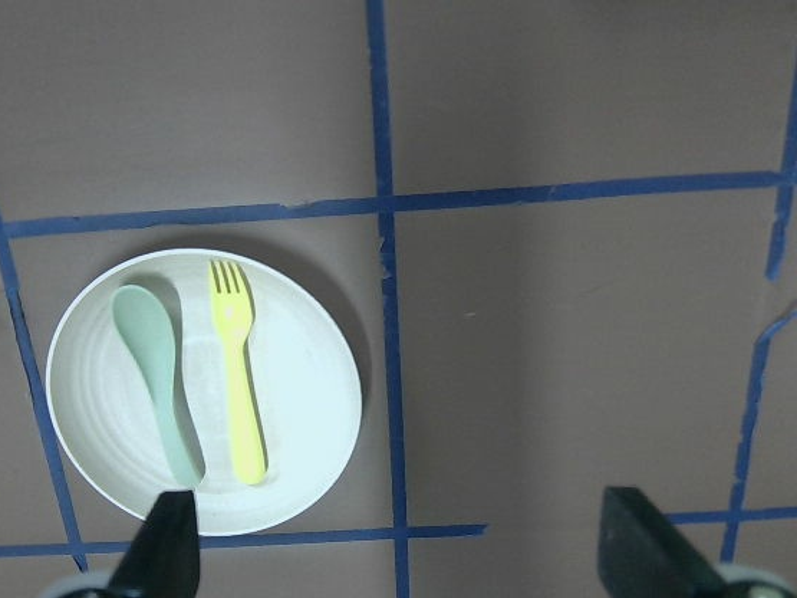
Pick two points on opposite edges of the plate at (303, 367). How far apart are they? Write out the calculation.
Physical span ≈ 20.3 cm
Opposite edges: (49, 351), (358, 429)
Span in pixels = √((358 - 49)² + (429 - 351)²) = 319 px
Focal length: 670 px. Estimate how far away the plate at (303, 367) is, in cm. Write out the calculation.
Distance from the camera = focal length × physical span / span in pixels = 670 × 20.3 / 319 = 42.6 cm
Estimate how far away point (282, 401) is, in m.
0.448
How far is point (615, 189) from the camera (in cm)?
39.9
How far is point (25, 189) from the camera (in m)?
0.402
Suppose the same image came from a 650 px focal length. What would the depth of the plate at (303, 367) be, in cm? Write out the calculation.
Distance from the camera = focal length × physical span / span in pixels = 650 × 20.3 / 319 = 41.4 cm
